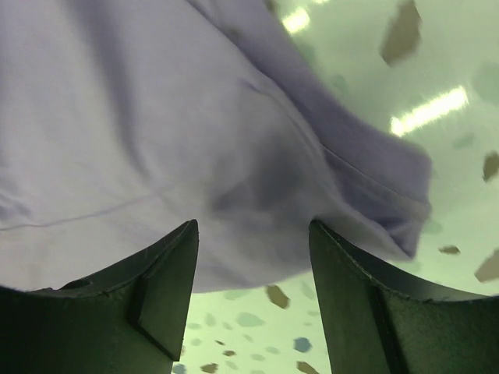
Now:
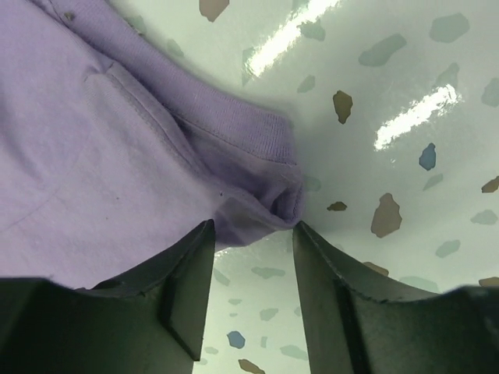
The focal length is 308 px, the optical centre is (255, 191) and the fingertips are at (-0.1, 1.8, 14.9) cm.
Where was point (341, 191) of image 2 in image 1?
[460, 238]
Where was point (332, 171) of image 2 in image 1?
[458, 219]
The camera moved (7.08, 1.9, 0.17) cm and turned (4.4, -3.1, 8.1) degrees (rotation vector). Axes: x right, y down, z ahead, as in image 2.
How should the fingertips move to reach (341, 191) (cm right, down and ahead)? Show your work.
Same point in image 1: (460, 238)
Lens distortion: small
With the camera's turn undone = (460, 238) rotated by (-4.4, 3.1, -8.1) degrees = (494, 233)
Disparity in x = 494 - 341 = 153 px
Pixels from centre = 494 - 255 = 239 px
Depth = (focal length * move right - pixels from centre * move ahead) / disparity = (308 * 7.08 - 239 * 0.17) / 153 = (2180.64 - 40.63) / 153 = 2140.01 / 153 = 14.0 cm
Right of the camera = (x - centre x) * depth / focal length = (341 - 255) * 14.0 / 308 = 3.9 cm
Down from the camera = (y - centre y) * depth / focal length = (191 - 191) * 14.0 / 308 = 0.0 cm
Offset = (right, down, depth) - fingertips = (3.9, 0.0, 14.0) - (-0.1, 1.8, 14.9) = (4.0, -1.8, -0.9) cm
Between the fingers? no
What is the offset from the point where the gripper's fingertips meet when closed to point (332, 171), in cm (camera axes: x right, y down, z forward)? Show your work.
Same point in image 1: (458, 219)
Lens distortion: small
With the camera's turn undone = (458, 219) rotated by (-4.4, 3.1, -8.1) degrees = (488, 213)
Disparity in x = 488 - 332 = 156 px
Pixels from centre = 488 - 255 = 233 px
Depth = (focal length * move right - pixels from centre * move ahead) / disparity = (308 * 7.08 - 233 * 0.17) / 156 = (2180.64 - 39.61) / 156 = 2141.03 / 156 = 13.7 cm
Right of the camera = (x - centre x) * depth / focal length = (332 - 255) * 13.7 / 308 = 3.4 cm
Down from the camera = (y - centre y) * depth / focal length = (171 - 191) * 13.7 / 308 = -0.9 cm
Offset = (right, down, depth) - fingertips = (3.4, -0.9, 13.7) - (-0.1, 1.8, 14.9) = (3.5, -2.7, -1.2) cm
Between the fingers? no
